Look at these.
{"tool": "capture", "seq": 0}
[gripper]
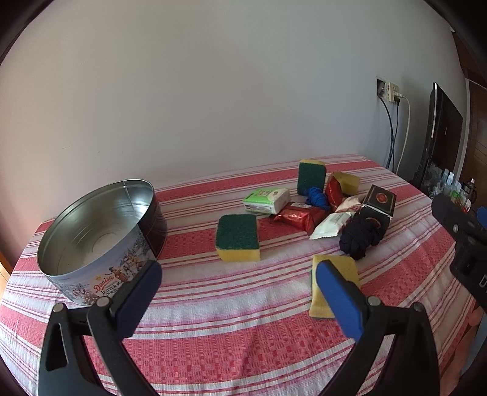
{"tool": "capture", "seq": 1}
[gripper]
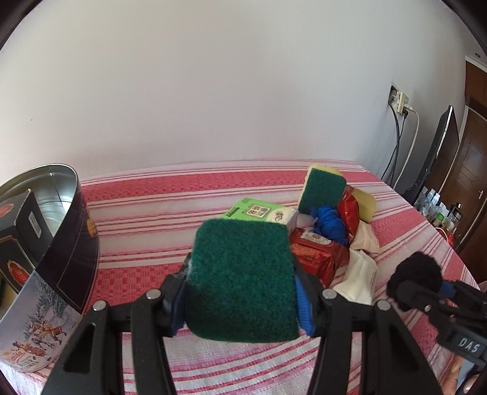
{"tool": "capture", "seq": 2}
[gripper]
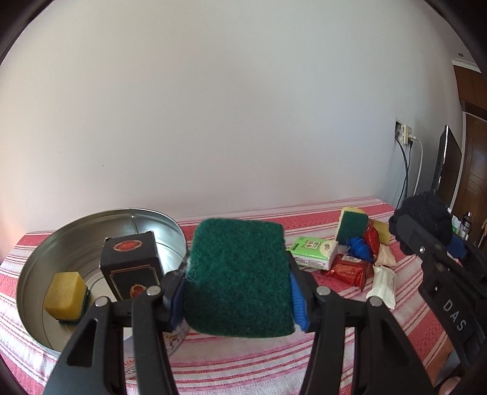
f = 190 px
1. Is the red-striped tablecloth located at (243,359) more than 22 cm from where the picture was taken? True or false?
False.
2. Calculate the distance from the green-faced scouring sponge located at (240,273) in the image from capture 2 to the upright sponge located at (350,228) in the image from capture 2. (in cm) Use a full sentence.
Measured point to point, the green-faced scouring sponge located at (240,273) in the image from capture 2 and the upright sponge located at (350,228) in the image from capture 2 are 27.8 cm apart.
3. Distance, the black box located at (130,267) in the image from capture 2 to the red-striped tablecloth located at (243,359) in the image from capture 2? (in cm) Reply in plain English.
Straight-line distance, the black box located at (130,267) in the image from capture 2 to the red-striped tablecloth located at (243,359) in the image from capture 2: 13.6 cm.
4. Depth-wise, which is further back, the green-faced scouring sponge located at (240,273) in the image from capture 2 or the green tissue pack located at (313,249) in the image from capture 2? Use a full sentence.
Of the pair the green-faced scouring sponge located at (240,273) in the image from capture 2 and the green tissue pack located at (313,249) in the image from capture 2, the one farther out is the green tissue pack.
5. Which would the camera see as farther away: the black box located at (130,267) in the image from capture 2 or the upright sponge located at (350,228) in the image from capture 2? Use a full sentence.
Depth comparison of the black box located at (130,267) in the image from capture 2 and the upright sponge located at (350,228) in the image from capture 2: the farther is the upright sponge.
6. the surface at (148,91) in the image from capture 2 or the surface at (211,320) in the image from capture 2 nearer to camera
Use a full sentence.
Of the surface at (148,91) in the image from capture 2 and the surface at (211,320) in the image from capture 2, nearest the camera position is the surface at (211,320) in the image from capture 2.
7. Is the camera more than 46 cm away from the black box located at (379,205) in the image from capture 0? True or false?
False.
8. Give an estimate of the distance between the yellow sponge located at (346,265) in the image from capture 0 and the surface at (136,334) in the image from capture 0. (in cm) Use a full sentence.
The real-world distance between the yellow sponge located at (346,265) in the image from capture 0 and the surface at (136,334) in the image from capture 0 is approximately 25.1 cm.
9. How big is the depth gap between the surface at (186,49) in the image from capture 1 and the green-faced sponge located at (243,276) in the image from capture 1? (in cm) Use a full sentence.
With the green-faced sponge located at (243,276) in the image from capture 1 set to zero depth, the surface at (186,49) in the image from capture 1 sits at 13.9 cm.
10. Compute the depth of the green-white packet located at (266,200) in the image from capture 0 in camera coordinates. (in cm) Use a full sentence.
Along the camera's viewing axis, the green-white packet located at (266,200) in the image from capture 0 is 29.2 cm out.
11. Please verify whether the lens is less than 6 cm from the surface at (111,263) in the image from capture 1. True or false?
False.
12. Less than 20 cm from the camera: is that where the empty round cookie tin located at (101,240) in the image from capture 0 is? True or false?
False.
